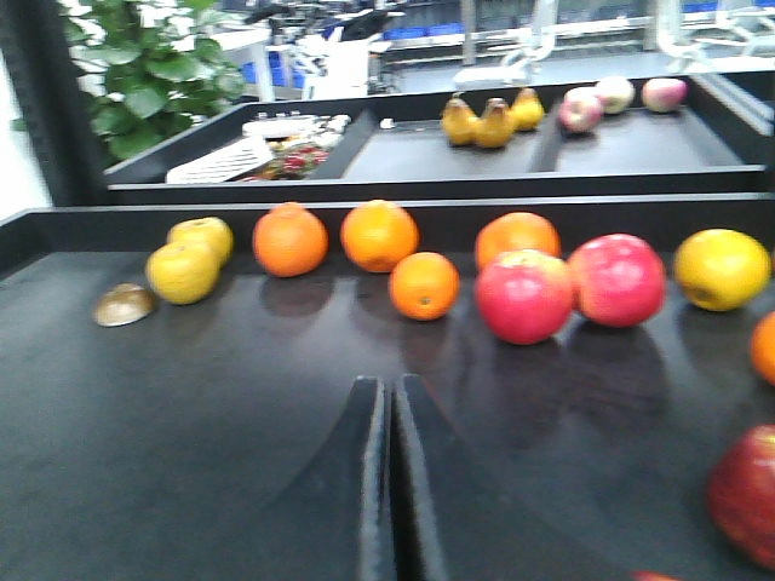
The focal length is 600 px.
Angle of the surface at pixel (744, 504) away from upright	19 degrees
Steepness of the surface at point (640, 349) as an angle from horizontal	0 degrees
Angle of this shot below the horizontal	28 degrees
